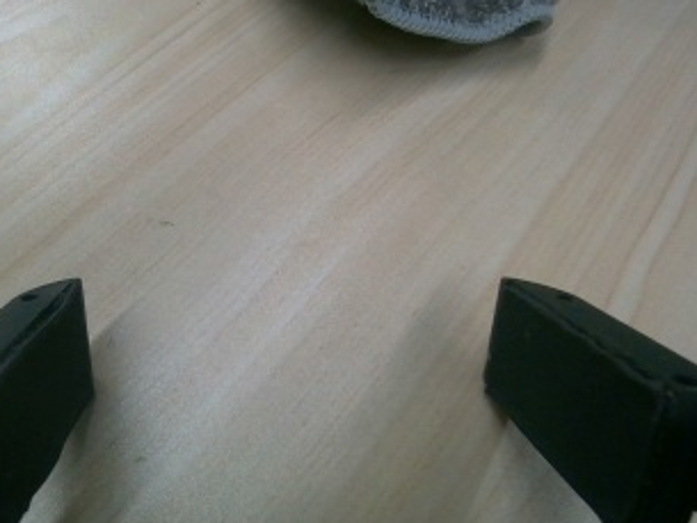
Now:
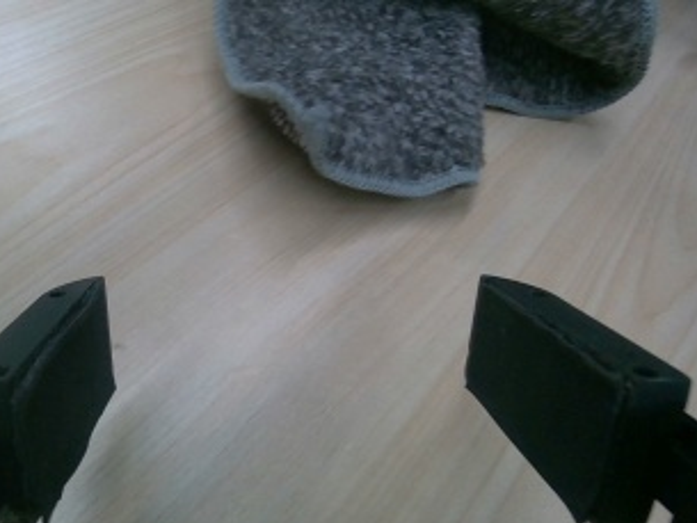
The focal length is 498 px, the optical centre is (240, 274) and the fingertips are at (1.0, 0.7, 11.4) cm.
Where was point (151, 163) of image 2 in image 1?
[181, 40]
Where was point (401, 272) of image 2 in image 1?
[470, 128]
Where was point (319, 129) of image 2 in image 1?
out of view
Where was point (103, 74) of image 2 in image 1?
out of view
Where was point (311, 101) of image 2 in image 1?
out of view
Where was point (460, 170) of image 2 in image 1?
[533, 3]
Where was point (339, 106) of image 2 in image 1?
out of view
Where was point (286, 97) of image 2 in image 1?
out of view
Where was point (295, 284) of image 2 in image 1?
[353, 147]
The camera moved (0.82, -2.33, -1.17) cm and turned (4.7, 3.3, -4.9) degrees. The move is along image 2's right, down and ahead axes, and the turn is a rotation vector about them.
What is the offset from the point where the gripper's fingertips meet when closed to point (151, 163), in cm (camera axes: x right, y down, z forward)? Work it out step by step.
Match in image 1: (181, 40)
Lens distortion: small
With the camera's turn undone = (181, 40) rotated by (-4.7, -3.3, 4.9) degrees = (172, 81)
Shift in y = 81 - 163 = -82 px
Pixels from centre = 81 - 274 = -193 px
Depth = (focal length * move down - pixels from centre * move ahead) / shift = (498 * (-2.33) - (-193) * (-1.17)) / (-82) = (-1160.34 - 225.81) / (-82) = -1386.15 / (-82) = 16.9 cm
Right of the camera = (x - centre x) * depth / focal length = (151 - 240) * 16.9 / 498 = -3.0 cm
Down from the camera = (y - centre y) * depth / focal length = (163 - 274) * 16.9 / 498 = -3.8 cm
From the fingertips = (right, down, depth) - fingertips = (-3.0, -3.8, 16.9) - (1.0, 0.7, 11.4) = (-4.0, -4.5, 5.5) cm
Between the fingers? no
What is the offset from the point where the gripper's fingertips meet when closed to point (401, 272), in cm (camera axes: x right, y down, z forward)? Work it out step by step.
Match in image 1: (470, 128)
Lens distortion: small
With the camera's turn undone = (470, 128) rotated by (-4.7, -3.3, 4.9) degrees = (442, 192)
Shift in y = 192 - 272 = -80 px
Pixels from centre = 192 - 274 = -82 px
Depth = (focal length * move down - pixels from centre * move ahead) / shift = (498 * (-2.33) - (-82) * (-1.17)) / (-80) = (-1160.34 - 95.94) / (-80) = -1256.28 / (-80) = 15.7 cm
Right of the camera = (x - centre x) * depth / focal length = (401 - 240) * 15.7 / 498 = 5.1 cm
Down from the camera = (y - centre y) * depth / focal length = (272 - 274) * 15.7 / 498 = -0.1 cm
From the fingertips = (right, down, depth) - fingertips = (5.1, -0.1, 15.7) - (1.0, 0.7, 11.4) = (4.1, -0.8, 4.3) cm
Between the fingers? no
